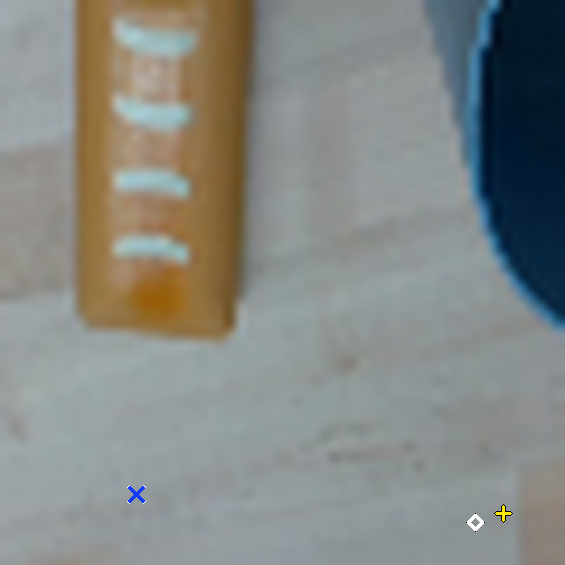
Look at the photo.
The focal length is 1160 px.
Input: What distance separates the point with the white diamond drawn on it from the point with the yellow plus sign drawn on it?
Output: 0.9 cm
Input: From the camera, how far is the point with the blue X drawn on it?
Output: 36.0 cm
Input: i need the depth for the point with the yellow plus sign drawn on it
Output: 36.5 cm
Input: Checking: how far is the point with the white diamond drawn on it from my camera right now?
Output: 36.5 cm
